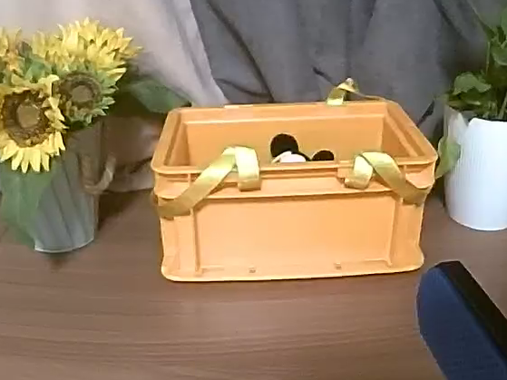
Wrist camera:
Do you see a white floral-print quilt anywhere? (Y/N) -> N
Is an orange crate visible? (Y/N) -> Y
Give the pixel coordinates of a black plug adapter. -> Not in frame
